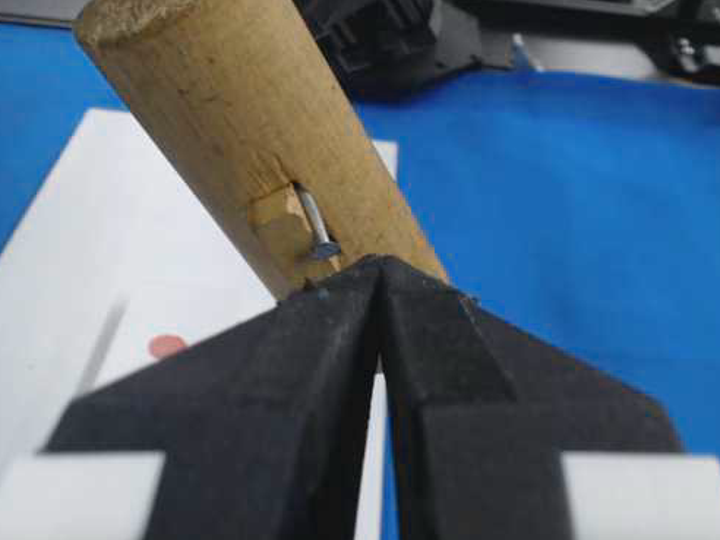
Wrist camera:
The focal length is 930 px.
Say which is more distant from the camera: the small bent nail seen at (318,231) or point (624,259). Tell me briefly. Probably point (624,259).
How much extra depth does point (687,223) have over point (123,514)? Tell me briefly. 23.3in.
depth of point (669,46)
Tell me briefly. 35.0in.
